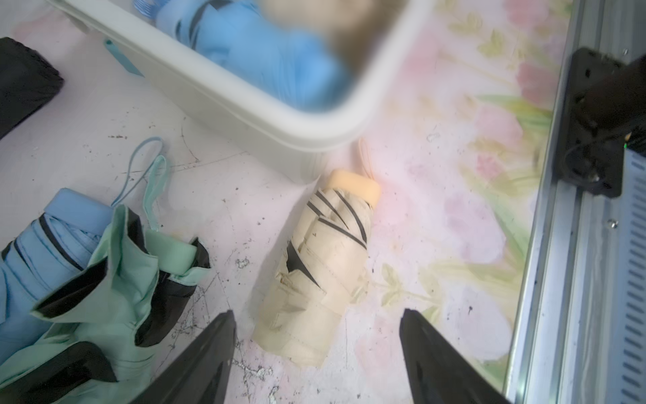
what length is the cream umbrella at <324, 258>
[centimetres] 18.7
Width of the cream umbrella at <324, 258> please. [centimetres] 6.8
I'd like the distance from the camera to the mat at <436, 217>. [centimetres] 24.6
